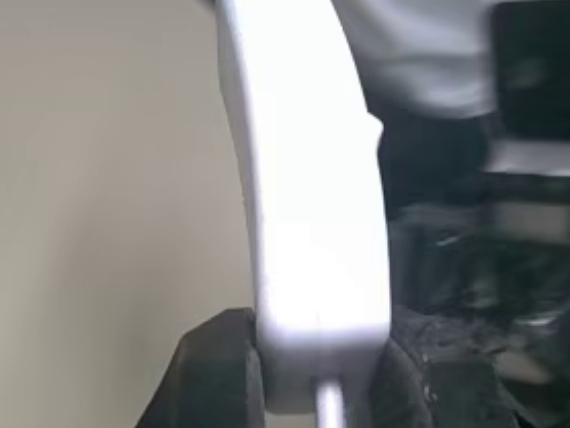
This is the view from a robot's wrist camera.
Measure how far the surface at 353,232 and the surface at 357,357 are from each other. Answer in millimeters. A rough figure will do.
14

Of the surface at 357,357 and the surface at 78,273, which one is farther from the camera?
surface at 78,273

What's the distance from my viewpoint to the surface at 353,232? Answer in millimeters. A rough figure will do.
90

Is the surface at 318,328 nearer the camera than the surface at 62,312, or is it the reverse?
surface at 318,328

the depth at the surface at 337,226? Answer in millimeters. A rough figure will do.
90

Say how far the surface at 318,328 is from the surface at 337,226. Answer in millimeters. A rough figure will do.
12

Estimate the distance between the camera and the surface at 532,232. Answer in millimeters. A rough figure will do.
214

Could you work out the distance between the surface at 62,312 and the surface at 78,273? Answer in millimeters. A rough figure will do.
22

